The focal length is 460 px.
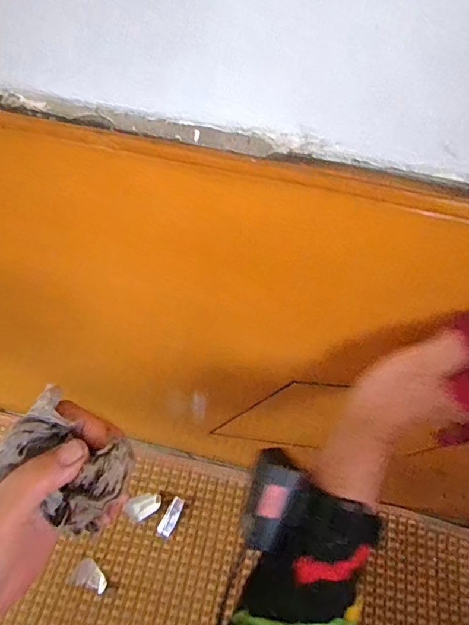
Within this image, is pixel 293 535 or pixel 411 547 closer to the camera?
pixel 293 535

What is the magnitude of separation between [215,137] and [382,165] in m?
0.080

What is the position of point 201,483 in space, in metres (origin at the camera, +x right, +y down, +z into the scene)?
(-0.049, 0.256, 0.680)

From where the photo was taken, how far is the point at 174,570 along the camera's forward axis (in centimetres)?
62.6

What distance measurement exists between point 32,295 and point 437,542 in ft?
2.947

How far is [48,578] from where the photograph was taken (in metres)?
0.606

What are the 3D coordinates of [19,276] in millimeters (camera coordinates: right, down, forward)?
(-457, -77, 970)

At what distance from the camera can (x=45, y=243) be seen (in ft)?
3.116

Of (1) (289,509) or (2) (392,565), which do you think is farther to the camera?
(2) (392,565)

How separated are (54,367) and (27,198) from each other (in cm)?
38.8

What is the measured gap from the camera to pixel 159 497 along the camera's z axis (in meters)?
0.670

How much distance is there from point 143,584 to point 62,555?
118 millimetres

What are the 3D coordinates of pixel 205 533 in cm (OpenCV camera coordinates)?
(-4.1, 31.7, 65.0)

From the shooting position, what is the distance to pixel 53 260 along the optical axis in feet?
3.197

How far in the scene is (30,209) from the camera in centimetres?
90.6

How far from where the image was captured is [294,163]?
8.64 inches

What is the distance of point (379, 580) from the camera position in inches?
25.03

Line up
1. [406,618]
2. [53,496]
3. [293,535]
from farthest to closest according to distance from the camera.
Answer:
1. [406,618]
2. [293,535]
3. [53,496]

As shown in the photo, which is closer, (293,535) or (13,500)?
(13,500)

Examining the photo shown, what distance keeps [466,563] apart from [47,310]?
0.913 m

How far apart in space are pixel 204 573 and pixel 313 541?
36.7 cm

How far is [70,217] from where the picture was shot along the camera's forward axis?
3.037ft

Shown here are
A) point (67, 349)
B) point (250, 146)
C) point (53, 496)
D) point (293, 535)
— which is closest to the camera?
point (250, 146)
